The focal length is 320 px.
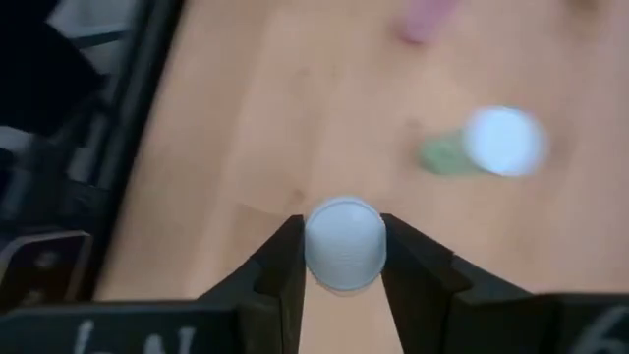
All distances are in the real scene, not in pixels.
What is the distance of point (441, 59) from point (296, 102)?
0.088 m

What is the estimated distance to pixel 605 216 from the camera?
18.1 cm

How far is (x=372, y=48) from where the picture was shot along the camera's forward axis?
18.2 centimetres

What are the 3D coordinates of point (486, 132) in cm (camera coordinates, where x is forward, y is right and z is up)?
(12.0, 6.6, 1.7)

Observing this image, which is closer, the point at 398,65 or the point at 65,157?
the point at 65,157

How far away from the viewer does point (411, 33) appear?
0.181m

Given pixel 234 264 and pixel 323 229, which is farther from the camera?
pixel 234 264

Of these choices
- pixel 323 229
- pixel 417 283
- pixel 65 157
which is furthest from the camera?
pixel 65 157

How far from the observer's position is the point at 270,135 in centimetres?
17.9

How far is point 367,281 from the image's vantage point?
3.85 inches

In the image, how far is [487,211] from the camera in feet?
0.590

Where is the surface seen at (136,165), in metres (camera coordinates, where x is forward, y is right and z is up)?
(0.178, -0.100, 0.006)

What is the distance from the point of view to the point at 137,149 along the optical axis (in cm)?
17.9

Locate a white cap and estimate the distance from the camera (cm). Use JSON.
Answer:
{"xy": [345, 244], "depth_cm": 9.8}

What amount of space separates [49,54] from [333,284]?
196 millimetres

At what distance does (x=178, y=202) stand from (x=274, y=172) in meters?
0.057

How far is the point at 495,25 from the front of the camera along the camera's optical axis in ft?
0.602

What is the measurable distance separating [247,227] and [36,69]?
0.464 ft
